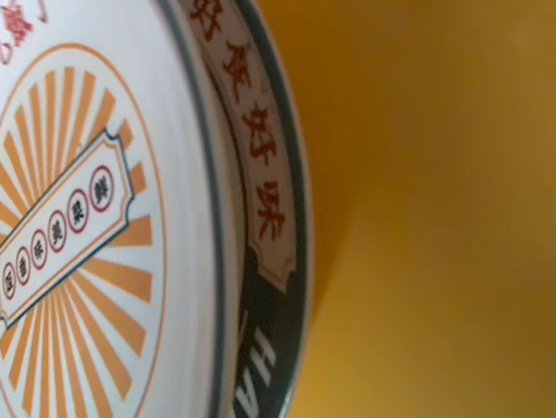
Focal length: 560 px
From this vantage point, how far off is the green-rimmed plate at (266,172)? I need it in cm. Number only.
11.5

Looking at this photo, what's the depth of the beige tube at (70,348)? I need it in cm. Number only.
Not visible

Depth estimate for the point at (434,312), please. I need it in cm. Number only.
12.9

Let me know the depth of the point at (38,58). I need it in cm. Number only.
15.3

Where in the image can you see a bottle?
Not in the image

